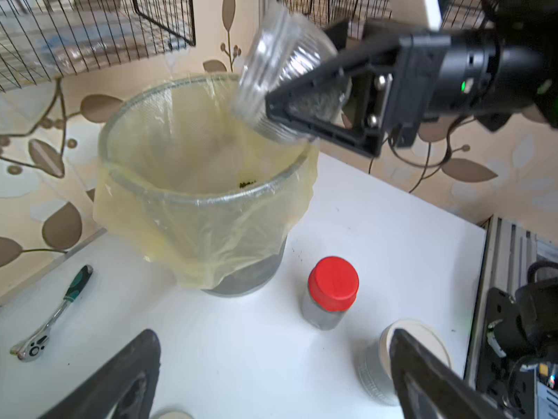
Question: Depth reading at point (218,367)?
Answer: ~0.368 m

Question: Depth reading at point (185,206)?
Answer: ~0.217 m

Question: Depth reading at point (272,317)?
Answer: ~0.419 m

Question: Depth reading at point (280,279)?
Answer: ~0.465 m

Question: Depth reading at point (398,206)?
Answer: ~0.603 m

